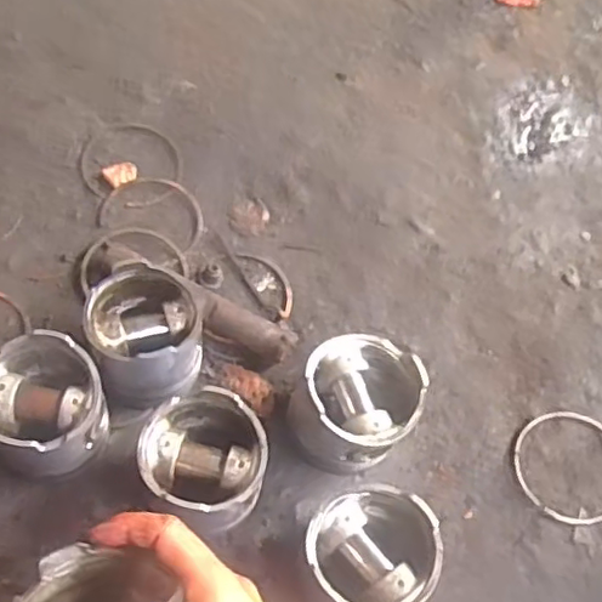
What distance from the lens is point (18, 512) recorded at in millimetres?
559

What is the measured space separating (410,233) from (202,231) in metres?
0.202

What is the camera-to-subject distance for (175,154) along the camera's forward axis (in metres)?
0.760

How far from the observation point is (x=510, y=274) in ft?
2.391

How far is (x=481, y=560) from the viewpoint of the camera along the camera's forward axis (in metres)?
0.593

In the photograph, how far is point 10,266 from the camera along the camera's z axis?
67.1cm

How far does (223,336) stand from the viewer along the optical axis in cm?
65.9

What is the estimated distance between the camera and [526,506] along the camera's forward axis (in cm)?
62.2

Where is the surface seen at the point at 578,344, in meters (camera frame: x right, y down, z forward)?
(0.249, 0.044, 0.703)

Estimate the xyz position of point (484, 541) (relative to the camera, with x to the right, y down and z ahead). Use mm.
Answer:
(148, 200, 601)

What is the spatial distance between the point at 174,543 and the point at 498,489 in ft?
1.134

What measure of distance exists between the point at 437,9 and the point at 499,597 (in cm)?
62.6

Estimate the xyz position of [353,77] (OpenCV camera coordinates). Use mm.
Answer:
(50, -227, 813)

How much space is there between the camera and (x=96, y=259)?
26.59 inches

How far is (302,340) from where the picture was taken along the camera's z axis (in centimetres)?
68.0

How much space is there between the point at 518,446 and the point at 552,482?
0.040 meters

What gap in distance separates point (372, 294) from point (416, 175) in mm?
143

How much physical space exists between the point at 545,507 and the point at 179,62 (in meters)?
0.565
